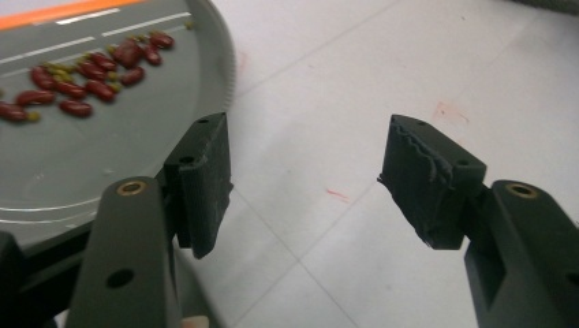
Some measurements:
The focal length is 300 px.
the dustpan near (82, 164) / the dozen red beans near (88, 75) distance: 0.053 m
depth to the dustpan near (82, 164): 0.144 m
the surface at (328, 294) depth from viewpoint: 0.141 m
